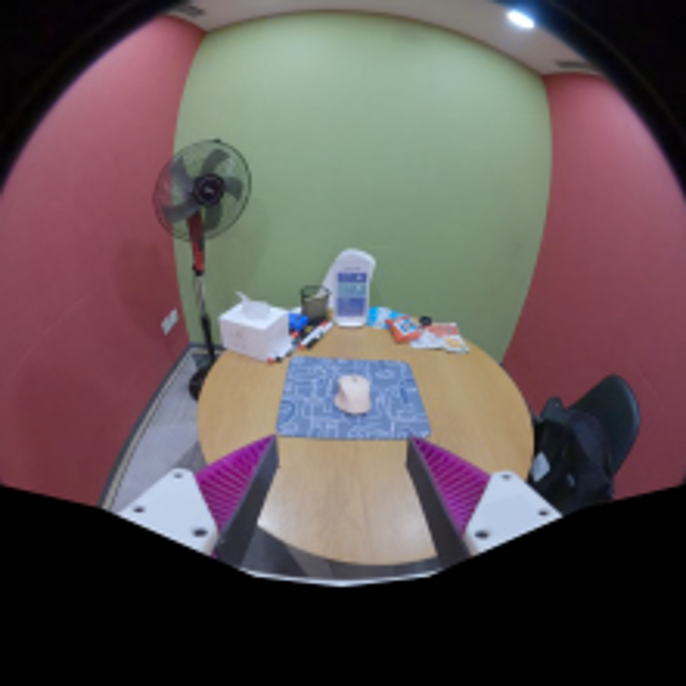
* **point-to-point distance the spot at (405, 259)–the spot at (162, 299) (feet):** 4.9
* **point-to-point distance the spot at (392, 439)–the spot at (284, 218) (feet):** 4.3
* **point-to-point distance the spot at (355, 445)–the spot at (423, 470) (feet):** 1.2
* **the spot at (355, 445) or the spot at (284, 218) in front:** spot at (355, 445)
* **camera range to the spot at (374, 166) (feet):** 4.0
* **range to the spot at (423, 470) (feet):** 0.4
* **closer to viewer the spot at (162, 299) vs the spot at (392, 439):** spot at (392, 439)
